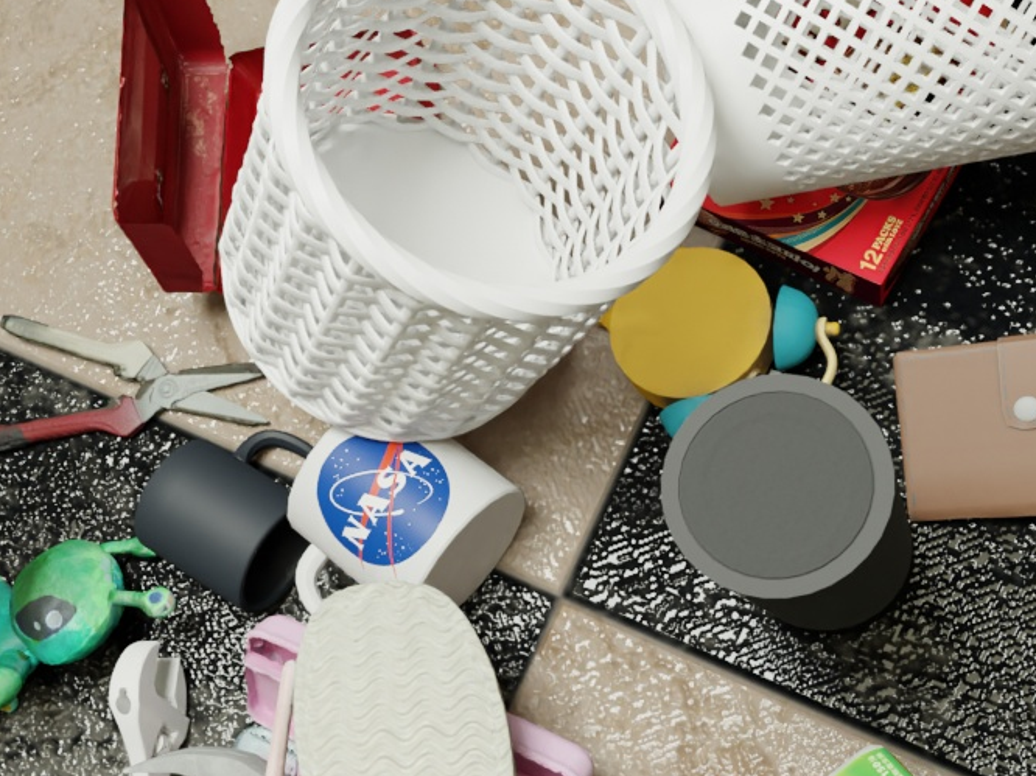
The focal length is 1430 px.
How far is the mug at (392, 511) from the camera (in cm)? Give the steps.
Endpoints: (287, 512), (525, 512)
True span ≈ 12.7 cm
Span in the image = 525 - 287 = 238 px
Distance from the camera = focal length · true span / span in the image = 1430 · 12.7 / 238 = 76.3 cm
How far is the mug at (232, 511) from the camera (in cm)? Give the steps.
Endpoints: (258, 432), (258, 614)
True span ≈ 10.3 cm
Span in the image = 614 - 432 = 182 px
Distance from the camera = focal length · true span / span in the image = 1430 · 10.3 / 182 = 80.9 cm
